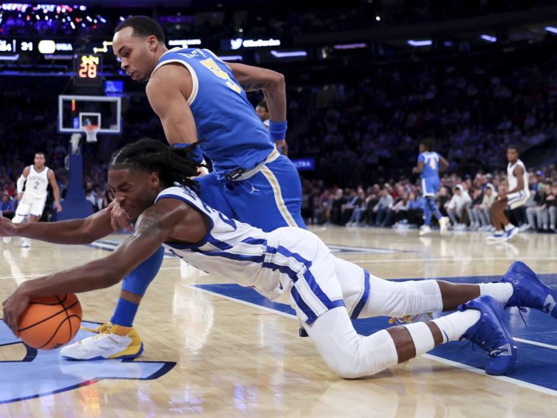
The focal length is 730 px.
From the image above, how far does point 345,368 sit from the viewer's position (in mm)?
3374

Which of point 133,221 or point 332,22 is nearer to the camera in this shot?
point 133,221

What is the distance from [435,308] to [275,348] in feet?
3.11

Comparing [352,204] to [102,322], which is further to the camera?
[352,204]

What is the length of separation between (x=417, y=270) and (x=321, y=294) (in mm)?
5308

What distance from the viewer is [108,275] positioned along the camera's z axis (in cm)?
297

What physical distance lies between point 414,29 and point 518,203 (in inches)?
670

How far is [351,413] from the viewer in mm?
2858

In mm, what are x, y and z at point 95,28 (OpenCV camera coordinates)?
(-8523, -8416, 33929)

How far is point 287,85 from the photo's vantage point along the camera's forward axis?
35.4 metres

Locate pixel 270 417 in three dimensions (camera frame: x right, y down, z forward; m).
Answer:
(-0.03, 0.81, 2.82)

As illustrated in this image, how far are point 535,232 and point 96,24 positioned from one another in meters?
24.0

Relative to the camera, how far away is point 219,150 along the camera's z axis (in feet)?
13.0

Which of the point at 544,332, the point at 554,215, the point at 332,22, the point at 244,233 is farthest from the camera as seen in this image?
the point at 332,22

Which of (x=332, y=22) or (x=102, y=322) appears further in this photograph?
(x=332, y=22)

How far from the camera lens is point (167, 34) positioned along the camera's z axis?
33.5 meters

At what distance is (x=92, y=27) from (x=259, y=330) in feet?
105

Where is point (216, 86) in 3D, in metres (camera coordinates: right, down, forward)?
(-0.33, -0.66, 3.91)

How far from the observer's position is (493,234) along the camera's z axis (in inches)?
571

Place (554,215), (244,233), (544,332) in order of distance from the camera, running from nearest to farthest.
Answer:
(244,233) < (544,332) < (554,215)

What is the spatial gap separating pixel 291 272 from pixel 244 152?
82 cm

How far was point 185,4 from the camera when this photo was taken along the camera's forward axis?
34.7m

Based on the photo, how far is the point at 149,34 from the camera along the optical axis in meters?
3.94
